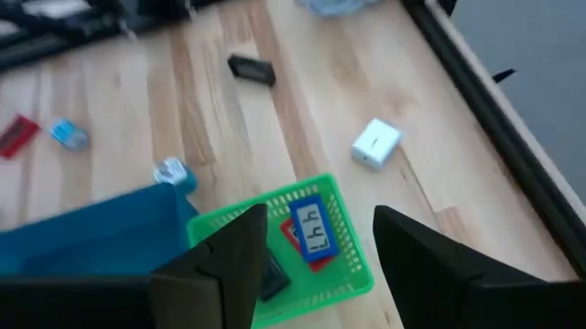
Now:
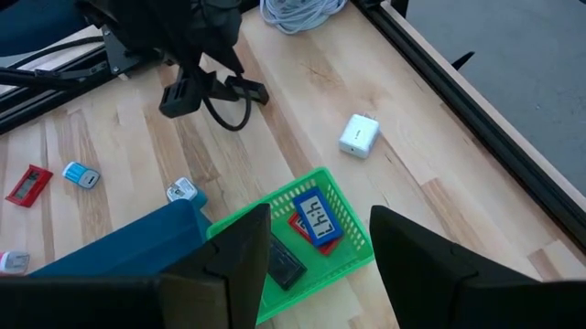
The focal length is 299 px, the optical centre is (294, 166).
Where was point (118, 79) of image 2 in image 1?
[126, 36]
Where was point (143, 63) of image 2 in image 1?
[155, 25]
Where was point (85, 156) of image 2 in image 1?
[77, 115]
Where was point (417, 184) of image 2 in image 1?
[432, 210]
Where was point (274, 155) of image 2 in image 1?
[278, 149]
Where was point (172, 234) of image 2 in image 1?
[153, 217]
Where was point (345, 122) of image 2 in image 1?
[363, 126]
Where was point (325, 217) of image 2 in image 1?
[321, 231]
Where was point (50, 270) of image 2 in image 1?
[12, 236]
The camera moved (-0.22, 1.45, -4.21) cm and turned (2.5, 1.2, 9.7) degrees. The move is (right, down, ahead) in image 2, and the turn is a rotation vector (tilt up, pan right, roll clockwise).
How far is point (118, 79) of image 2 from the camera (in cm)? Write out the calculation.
Match in image 1: (126, 36)
Lens distortion: small
Corrected for the turn = (126, 36) rotated by (-2.5, -1.2, -9.7) degrees = (102, 80)
Shift in x = 102 − 118 = -16 px
Pixels from centre = 102 − 294 = -192 px
Depth = (focal length × move right − pixels from centre × move ahead) ÷ shift = (299 × (-0.22) − (-192) × (-4.21)) ÷ (-16) = (-65.78 − 808.32) ÷ (-16) = -874.1 ÷ (-16) = 54.6 cm
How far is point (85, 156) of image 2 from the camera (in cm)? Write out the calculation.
Match in image 1: (77, 115)
Lens distortion: small
Corrected for the turn = (77, 115) rotated by (-2.5, -1.2, -9.7) degrees = (64, 166)
Shift in x = 64 − 85 = -21 px
Pixels from centre = 64 − 294 = -230 px
Depth = (focal length × move right − pixels from centre × move ahead) ÷ shift = (299 × (-0.22) − (-230) × (-4.21)) ÷ (-21) = (-65.78 − 968.3) ÷ (-21) = -1034.08 ÷ (-21) = 49.2 cm
